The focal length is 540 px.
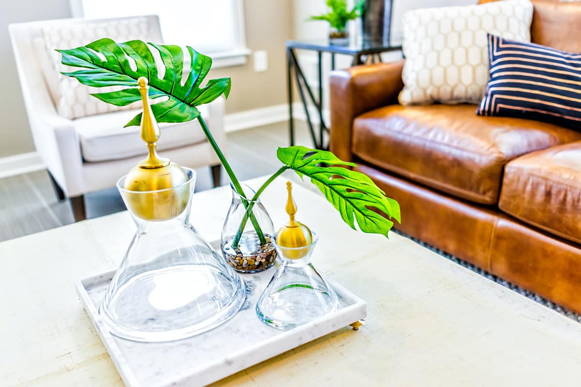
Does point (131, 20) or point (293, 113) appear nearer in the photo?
point (131, 20)

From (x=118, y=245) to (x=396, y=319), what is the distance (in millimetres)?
588

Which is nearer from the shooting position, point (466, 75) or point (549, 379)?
point (549, 379)

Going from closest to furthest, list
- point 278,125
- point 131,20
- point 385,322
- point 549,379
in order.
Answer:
1. point 549,379
2. point 385,322
3. point 131,20
4. point 278,125

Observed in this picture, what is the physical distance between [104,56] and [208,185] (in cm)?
160

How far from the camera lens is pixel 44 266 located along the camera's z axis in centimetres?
103

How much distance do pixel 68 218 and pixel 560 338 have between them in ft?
6.15

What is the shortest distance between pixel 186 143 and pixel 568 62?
1.34 meters

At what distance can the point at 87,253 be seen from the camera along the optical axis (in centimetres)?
107

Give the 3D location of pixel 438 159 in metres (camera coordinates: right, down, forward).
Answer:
(0.43, -0.10, 1.58)

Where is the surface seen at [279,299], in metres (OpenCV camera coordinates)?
(-0.02, 0.16, 0.80)

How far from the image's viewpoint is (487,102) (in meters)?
1.67

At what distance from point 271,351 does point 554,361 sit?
37cm

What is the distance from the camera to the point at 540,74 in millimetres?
1599

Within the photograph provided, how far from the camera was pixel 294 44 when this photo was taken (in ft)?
7.94

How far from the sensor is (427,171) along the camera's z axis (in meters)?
1.63

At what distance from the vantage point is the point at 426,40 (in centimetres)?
186

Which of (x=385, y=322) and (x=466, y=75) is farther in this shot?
(x=466, y=75)

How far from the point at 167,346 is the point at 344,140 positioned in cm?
131

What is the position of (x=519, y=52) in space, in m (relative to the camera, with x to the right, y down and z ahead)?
(0.70, -0.43, 1.67)

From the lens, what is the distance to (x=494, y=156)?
1444 mm

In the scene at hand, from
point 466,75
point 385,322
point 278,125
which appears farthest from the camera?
point 278,125

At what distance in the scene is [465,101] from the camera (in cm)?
186
